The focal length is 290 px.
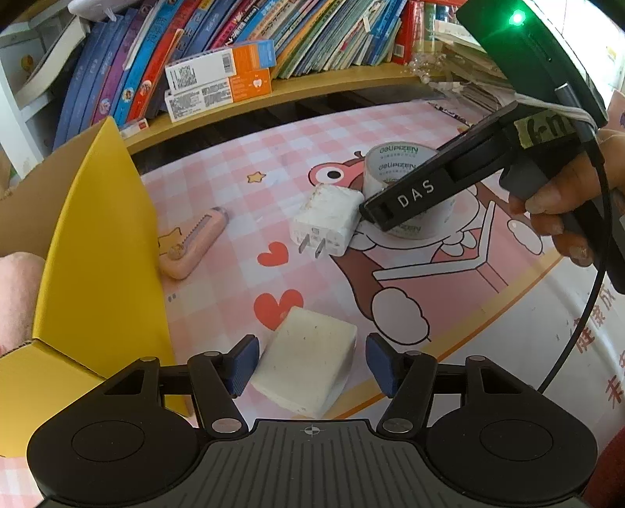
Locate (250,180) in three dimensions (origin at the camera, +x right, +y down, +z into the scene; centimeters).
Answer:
(-6.6, -9.3, 29.0)

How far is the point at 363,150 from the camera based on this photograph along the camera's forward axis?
31.4 cm

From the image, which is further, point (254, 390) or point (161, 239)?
point (161, 239)

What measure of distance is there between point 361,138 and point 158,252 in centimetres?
26.6

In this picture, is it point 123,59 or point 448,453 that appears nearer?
point 448,453

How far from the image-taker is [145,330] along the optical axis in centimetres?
14.8

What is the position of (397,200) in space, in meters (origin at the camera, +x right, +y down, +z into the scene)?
(0.041, -0.034, 0.137)

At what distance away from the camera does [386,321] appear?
187 mm

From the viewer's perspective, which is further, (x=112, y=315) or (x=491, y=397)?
(x=112, y=315)

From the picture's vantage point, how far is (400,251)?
22.2cm

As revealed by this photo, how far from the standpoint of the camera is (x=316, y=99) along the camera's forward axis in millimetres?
583

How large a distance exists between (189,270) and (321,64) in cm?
39.5

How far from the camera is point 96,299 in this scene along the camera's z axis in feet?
0.34

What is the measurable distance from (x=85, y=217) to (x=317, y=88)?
0.37m

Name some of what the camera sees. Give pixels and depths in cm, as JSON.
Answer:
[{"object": "pink utility knife", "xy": [195, 246], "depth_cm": 22.0}, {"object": "white plug charger", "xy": [328, 219], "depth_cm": 20.9}, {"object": "white soap-like block", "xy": [309, 369], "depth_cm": 13.2}, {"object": "yellow cardboard box", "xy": [102, 250], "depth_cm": 12.4}]

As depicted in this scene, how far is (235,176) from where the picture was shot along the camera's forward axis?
0.30 m

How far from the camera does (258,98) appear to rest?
345 millimetres

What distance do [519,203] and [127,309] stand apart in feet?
0.72
